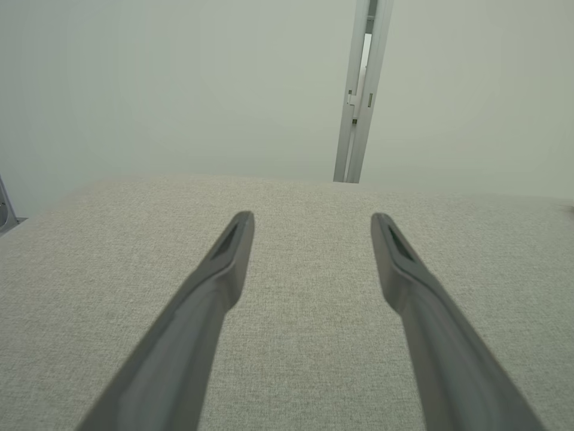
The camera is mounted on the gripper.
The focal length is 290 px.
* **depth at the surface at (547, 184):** 88 cm
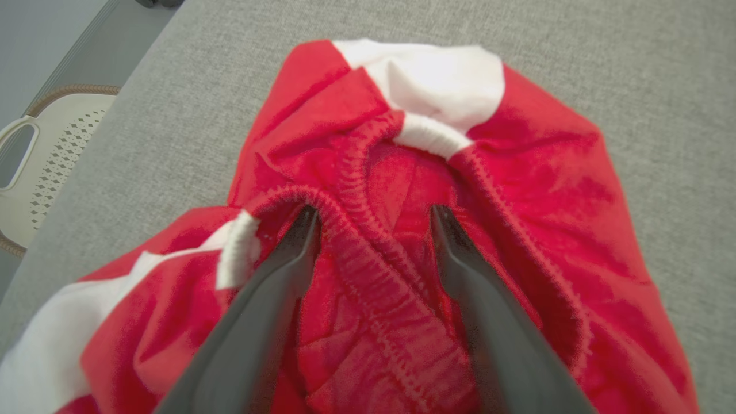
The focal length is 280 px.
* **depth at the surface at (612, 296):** 8 cm
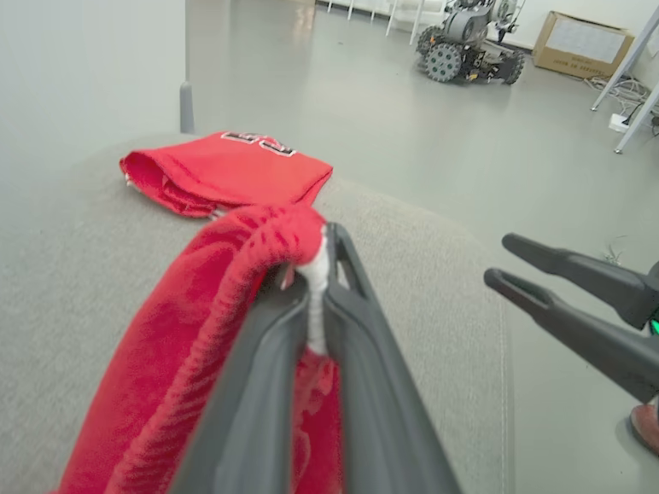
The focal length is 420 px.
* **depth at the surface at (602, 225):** 142 cm
